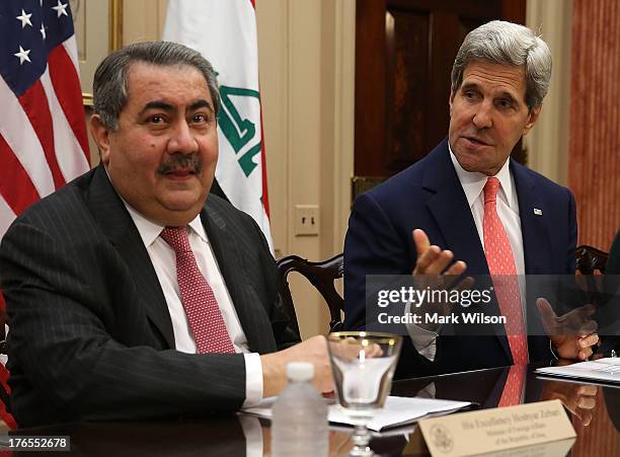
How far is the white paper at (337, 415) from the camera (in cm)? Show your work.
Endpoints: (259, 418), (472, 403)
True span ≈ 36.6 cm
Span in the image = √((472 − 259)² + (418 − 403)²) = 214 px
Focal length ≈ 890 px
Distance from the camera = focal length × true span / span in the image = 890 × 36.6 / 214 = 152.2 cm
